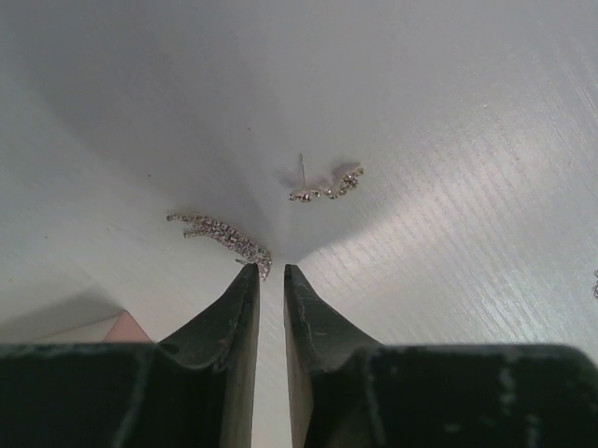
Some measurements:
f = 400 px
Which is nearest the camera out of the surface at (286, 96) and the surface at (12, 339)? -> the surface at (286, 96)
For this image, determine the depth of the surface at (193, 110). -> 13.2 cm
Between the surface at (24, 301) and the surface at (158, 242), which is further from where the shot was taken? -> the surface at (24, 301)
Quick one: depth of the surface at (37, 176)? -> 15.2 cm
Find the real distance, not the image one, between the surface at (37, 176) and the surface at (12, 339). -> 11.1 cm
